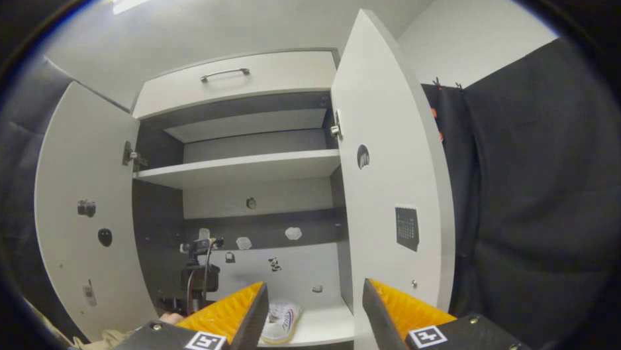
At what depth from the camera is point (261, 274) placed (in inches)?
24.06

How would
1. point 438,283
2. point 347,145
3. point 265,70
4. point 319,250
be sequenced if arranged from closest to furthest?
point 438,283 → point 347,145 → point 265,70 → point 319,250

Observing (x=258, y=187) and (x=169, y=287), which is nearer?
(x=169, y=287)

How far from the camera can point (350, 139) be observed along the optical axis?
0.34 metres

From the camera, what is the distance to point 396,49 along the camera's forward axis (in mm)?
165

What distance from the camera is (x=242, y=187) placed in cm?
69.1

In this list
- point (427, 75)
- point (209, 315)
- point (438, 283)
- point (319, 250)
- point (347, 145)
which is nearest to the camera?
point (209, 315)

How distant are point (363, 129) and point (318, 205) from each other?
0.45 metres

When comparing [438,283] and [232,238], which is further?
[232,238]

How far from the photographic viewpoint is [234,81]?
1.492 feet

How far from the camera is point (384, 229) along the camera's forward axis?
0.22 meters

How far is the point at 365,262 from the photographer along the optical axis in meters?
0.28

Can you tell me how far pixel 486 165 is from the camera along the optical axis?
80.8 centimetres

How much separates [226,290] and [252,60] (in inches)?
31.73

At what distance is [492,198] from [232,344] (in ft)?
3.75

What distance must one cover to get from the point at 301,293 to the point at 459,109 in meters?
1.28

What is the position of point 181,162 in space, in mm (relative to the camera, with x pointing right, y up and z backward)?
(-459, 61, -666)

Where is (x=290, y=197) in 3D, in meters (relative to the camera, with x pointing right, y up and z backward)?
(-0.063, -0.084, -0.686)

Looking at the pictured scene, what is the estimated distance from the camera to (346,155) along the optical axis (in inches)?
14.73

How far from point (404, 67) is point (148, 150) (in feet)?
2.02

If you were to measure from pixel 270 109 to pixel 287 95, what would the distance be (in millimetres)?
82

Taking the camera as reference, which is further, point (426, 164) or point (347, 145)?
point (347, 145)

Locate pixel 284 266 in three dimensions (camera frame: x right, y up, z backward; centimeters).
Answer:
(-8.5, -32.8, -62.1)
